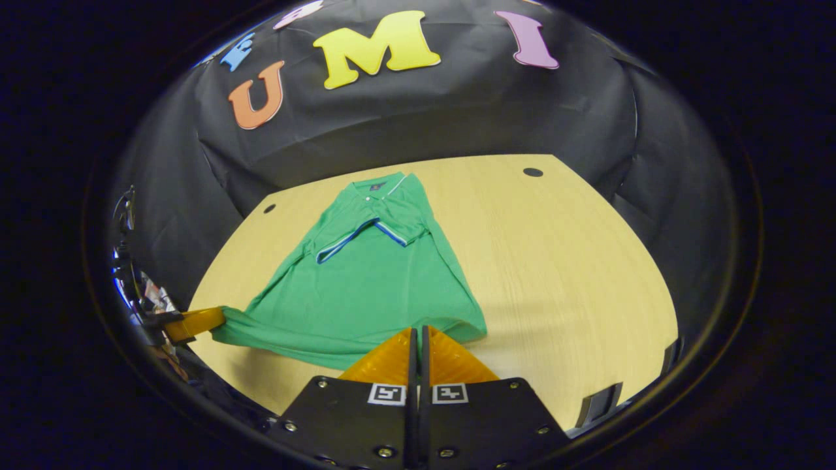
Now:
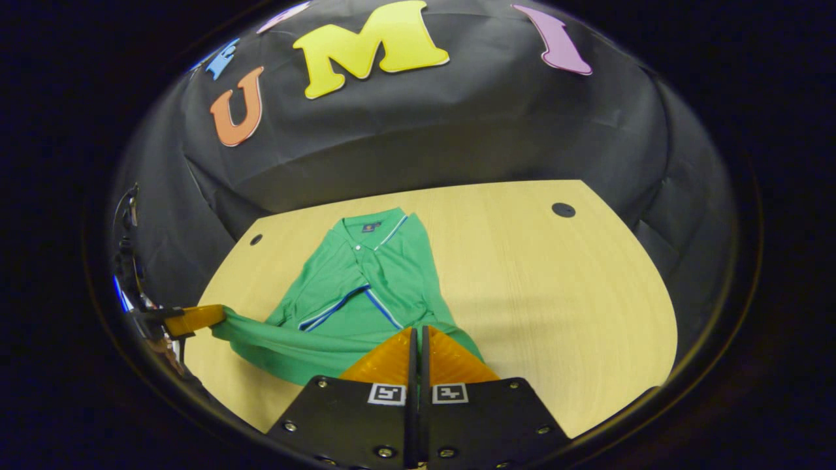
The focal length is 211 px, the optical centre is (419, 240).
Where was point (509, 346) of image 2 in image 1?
[489, 251]
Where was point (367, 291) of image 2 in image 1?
[376, 223]
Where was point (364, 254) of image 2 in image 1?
[373, 202]
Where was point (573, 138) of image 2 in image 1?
[543, 120]
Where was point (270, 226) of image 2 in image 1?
[281, 198]
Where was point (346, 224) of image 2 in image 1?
[356, 186]
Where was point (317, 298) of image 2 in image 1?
[333, 235]
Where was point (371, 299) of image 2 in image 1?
[380, 228]
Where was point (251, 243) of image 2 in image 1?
[264, 211]
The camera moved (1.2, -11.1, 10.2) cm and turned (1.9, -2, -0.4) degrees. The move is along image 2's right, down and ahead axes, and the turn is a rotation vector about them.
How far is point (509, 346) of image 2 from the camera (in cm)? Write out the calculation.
Same point in image 1: (489, 251)
Lens distortion: too large to triangulate
Estimated depth ≈ 20.0 cm
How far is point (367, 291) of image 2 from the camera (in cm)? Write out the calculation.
Same point in image 1: (376, 223)
Lens distortion: too large to triangulate
Estimated depth ≈ 29.4 cm
